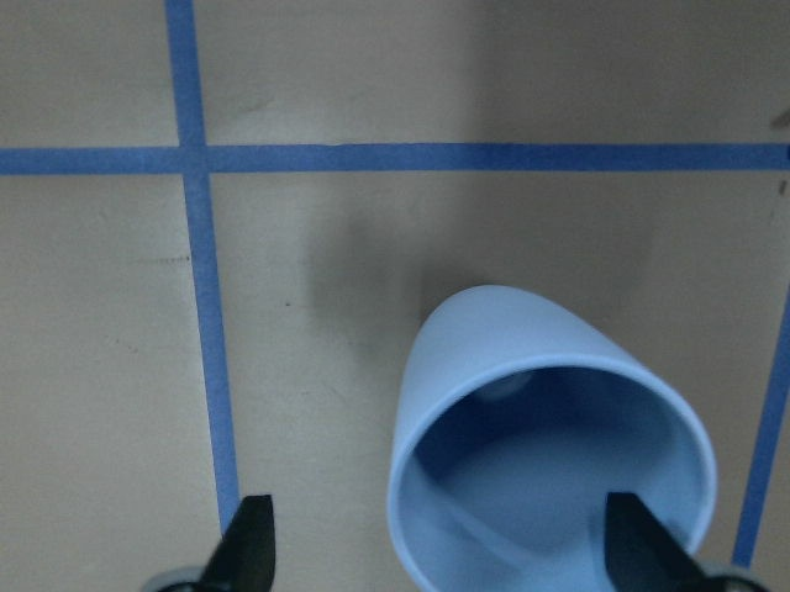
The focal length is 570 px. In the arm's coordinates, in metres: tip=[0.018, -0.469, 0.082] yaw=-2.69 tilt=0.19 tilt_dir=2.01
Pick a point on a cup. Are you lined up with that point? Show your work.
Cup: at (511, 469)
Spot straight below the gripper: (427, 375)
Offset right in the picture ≈ 0.027 m
Offset up in the picture ≈ -0.013 m
Picture right, in the arm's axes = (cos(yaw), sin(yaw)) = (cos(-2.69), sin(-2.69)) = (-0.900, -0.436)
Picture up, in the arm's axes = (-sin(yaw), cos(yaw)) = (0.436, -0.900)
Move = offset right × picture right + offset up × picture up = 0.027 × (-0.900, -0.436) + (-0.013) × (0.436, -0.900) = (-0.030, 0.000) m
Target = tip + move = (0.018, -0.469) + (-0.030, 0.000) = (-0.012, -0.469) m
Length of the move = √((-0.030)² + 0.000²) = 0.030 m
Lined up (within 0.02 m)? 0.030 ≥ 0.02, so no
